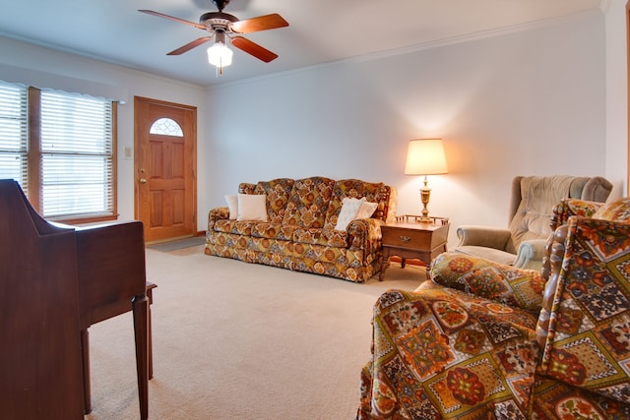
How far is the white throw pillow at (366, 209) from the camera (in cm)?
389.8
